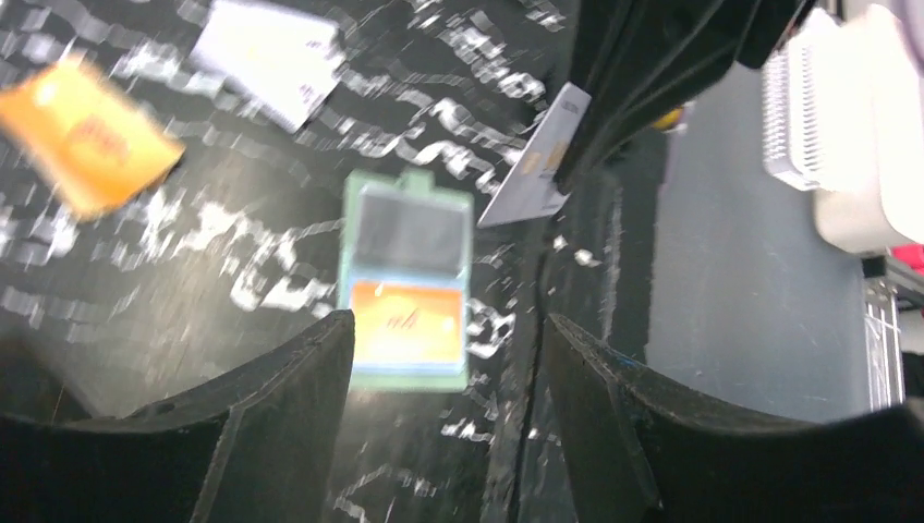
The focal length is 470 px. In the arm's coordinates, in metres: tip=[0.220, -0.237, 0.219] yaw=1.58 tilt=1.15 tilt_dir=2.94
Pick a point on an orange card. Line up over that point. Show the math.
Orange card: pixel (409, 316)
Where the gripper would land: (324, 350)
Offset right in the image ≈ 0.059 m
Offset up in the image ≈ 0.026 m
Image right, in the arm's axes = (cos(yaw), sin(yaw)) = (cos(1.58), sin(1.58)) = (-0.009, 1.000)
Image up, in the arm's axes = (-sin(yaw), cos(yaw)) = (-1.000, -0.009)
Move = offset right * image right + offset up * image up = 0.059 * (-0.009, 1.000) + 0.026 * (-1.000, -0.009) = (-0.027, 0.059) m
New position = tip + move = (0.220, -0.237) + (-0.027, 0.059) = (0.193, -0.178) m
Length of the move = sqrt((-0.027)^2 + 0.059^2) = 0.065 m
Lined up before moving (within 0.02 m)? 0.065 >= 0.02, so no
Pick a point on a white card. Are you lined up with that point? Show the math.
White card: pixel (527, 198)
Where the gripper would land: (324, 350)
Offset right in the image ≈ 0.039 m
Offset up in the image ≈ 0.051 m
Image right, in the arm's axes = (cos(yaw), sin(yaw)) = (cos(1.58), sin(1.58)) = (-0.009, 1.000)
Image up, in the arm's axes = (-sin(yaw), cos(yaw)) = (-1.000, -0.009)
Move = offset right * image right + offset up * image up = 0.039 * (-0.009, 1.000) + 0.051 * (-1.000, -0.009) = (-0.051, 0.039) m
New position = tip + move = (0.220, -0.237) + (-0.051, 0.039) = (0.169, -0.198) m
Length of the move = sqrt((-0.051)^2 + 0.039^2) = 0.064 m
Lined up (within 0.02 m)? 0.064 >= 0.02, so no
